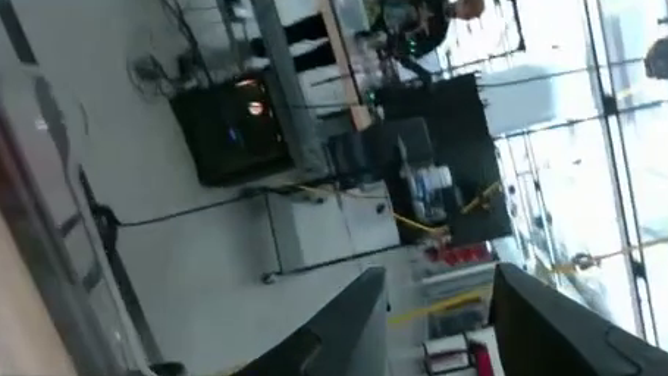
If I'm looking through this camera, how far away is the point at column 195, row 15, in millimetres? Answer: 2859 millimetres
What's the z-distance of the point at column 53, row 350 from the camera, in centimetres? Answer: 37.2 centimetres
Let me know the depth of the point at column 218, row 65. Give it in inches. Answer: 108.8 inches
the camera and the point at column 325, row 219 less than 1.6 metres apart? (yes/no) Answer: No
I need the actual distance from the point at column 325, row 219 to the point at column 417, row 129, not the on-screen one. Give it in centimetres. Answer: 125.0 centimetres
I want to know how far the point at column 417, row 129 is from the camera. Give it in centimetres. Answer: 270.2 centimetres
